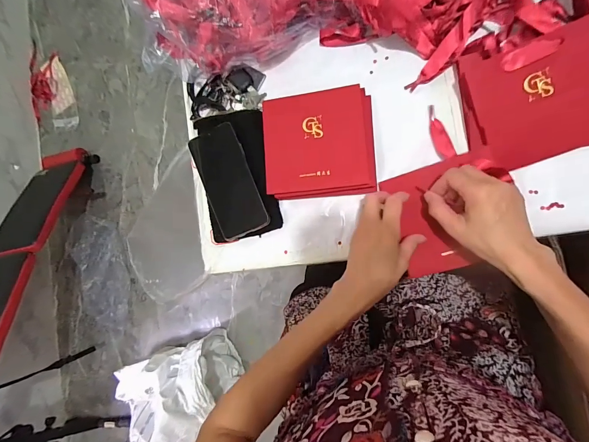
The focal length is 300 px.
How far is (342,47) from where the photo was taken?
453mm

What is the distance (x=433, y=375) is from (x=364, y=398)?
7.0cm

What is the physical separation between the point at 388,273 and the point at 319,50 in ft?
1.125

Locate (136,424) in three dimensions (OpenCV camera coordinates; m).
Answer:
(-0.622, 0.805, 1.200)

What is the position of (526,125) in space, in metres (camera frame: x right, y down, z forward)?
(0.286, -0.118, 0.375)

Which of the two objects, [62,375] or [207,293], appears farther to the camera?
[62,375]

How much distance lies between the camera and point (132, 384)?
48.79 inches

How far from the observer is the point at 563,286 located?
0.298 m

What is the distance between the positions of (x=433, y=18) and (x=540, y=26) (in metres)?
0.118

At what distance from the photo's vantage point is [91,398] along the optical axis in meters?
1.474

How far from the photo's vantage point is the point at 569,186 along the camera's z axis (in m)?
0.383

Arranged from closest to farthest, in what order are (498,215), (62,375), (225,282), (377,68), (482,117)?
(498,215) → (482,117) → (377,68) → (225,282) → (62,375)

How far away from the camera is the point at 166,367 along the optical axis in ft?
4.022

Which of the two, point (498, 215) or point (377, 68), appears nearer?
point (498, 215)

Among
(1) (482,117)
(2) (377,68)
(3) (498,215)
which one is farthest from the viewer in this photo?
(2) (377,68)

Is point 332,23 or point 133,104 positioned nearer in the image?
point 332,23

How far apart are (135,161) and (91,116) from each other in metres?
0.331

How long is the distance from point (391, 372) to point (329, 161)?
263mm

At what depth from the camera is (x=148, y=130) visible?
146.3 centimetres

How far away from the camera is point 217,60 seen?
45.5 centimetres

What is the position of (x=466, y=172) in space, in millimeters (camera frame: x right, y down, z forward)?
(193, -55, 341)

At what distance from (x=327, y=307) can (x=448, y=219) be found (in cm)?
17.5

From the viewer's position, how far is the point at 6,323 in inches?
43.11
